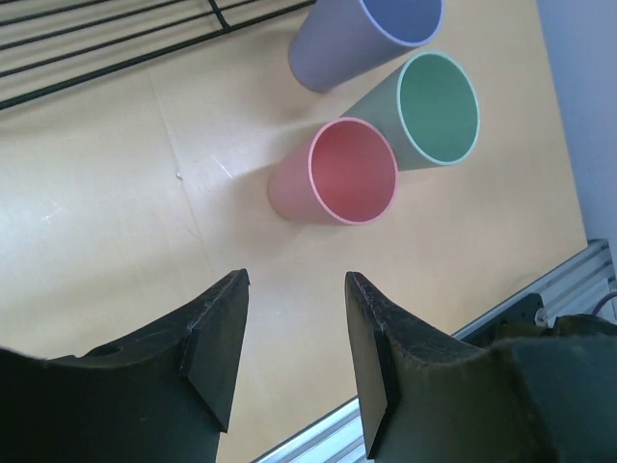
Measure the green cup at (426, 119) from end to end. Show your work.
Physical span ≈ 8.5 cm
Endpoints: (389, 76), (461, 161)
Span in pixels = √((461 − 389)² + (161 − 76)²) = 111 px
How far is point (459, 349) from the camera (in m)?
0.071
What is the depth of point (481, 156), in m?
0.494
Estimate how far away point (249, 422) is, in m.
0.330
